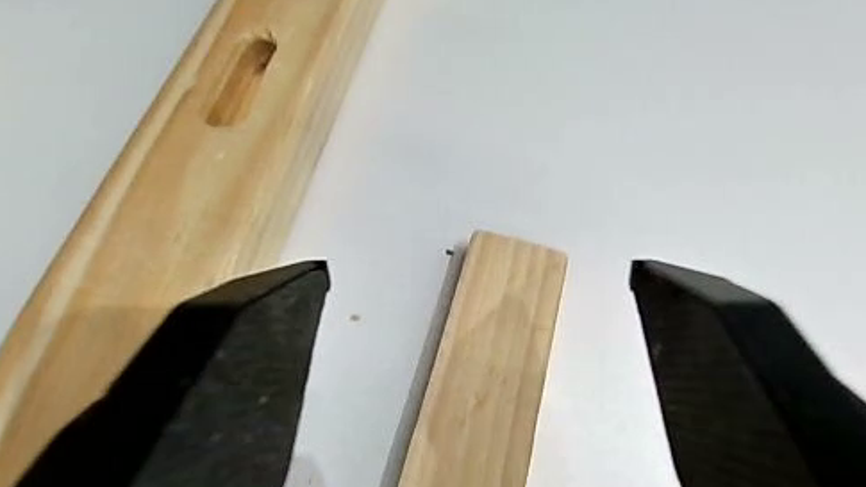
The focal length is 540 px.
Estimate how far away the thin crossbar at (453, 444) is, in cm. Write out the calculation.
Real size: about 2.5 cm
Edge pixels: (411, 433), (528, 464)
Size in the image = sqrt((528 - 411)^2 + (464 - 433)^2) = 121 px
Distance = focal length * real size / size in the image = 540 * 2.5 / 121 = 11.2 cm
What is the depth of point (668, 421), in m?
0.087
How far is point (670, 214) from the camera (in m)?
0.155
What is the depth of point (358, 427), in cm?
12.2
